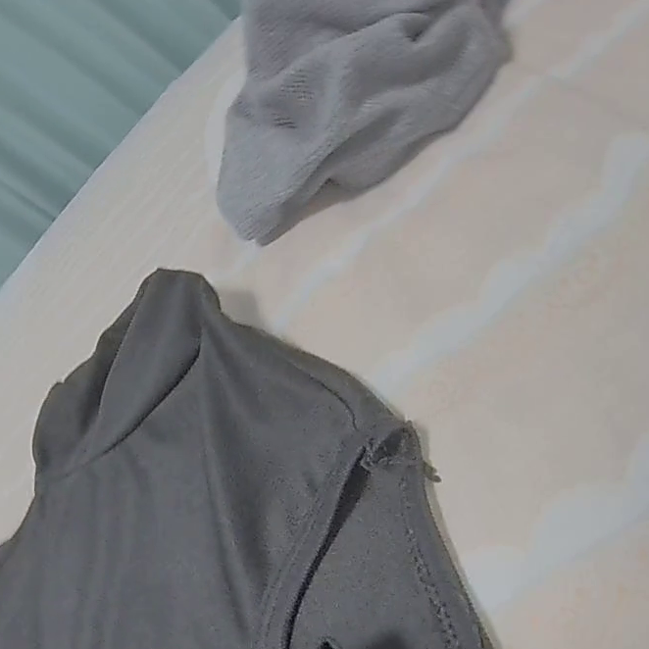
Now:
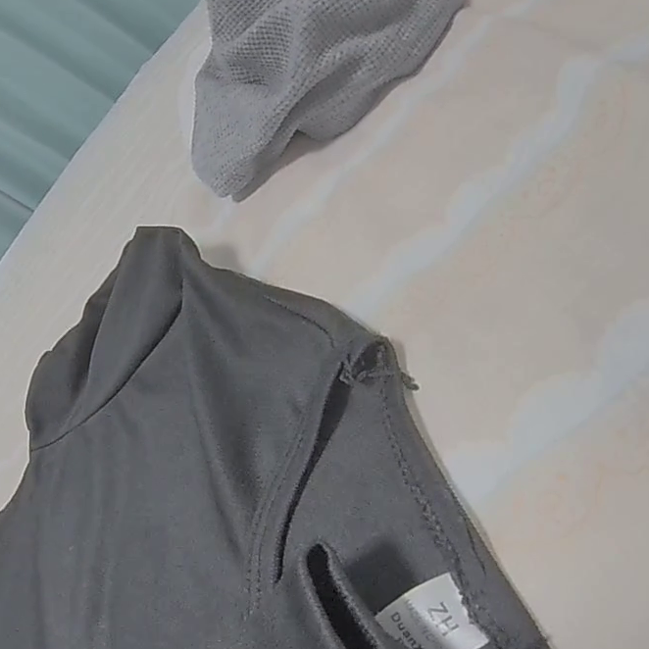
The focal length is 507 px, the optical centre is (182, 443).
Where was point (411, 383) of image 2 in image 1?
[433, 474]
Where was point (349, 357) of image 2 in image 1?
[371, 441]
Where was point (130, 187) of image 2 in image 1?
[152, 214]
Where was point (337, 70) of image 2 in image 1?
[375, 121]
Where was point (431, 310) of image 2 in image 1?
[459, 396]
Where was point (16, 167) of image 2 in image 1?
[39, 174]
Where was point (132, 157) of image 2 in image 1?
[155, 181]
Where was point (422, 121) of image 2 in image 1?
[458, 183]
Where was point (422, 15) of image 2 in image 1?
[465, 68]
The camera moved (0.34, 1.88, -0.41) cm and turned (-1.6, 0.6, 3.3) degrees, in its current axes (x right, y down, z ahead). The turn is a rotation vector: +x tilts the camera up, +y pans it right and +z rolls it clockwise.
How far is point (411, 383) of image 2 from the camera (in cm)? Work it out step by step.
Same point in image 1: (433, 474)
Lens distortion: too large to triangulate
Depth by eye ≈ 14.3 cm
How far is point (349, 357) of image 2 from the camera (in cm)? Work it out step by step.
Same point in image 1: (371, 441)
Lens distortion: too large to triangulate
Depth by eye ≈ 15.3 cm
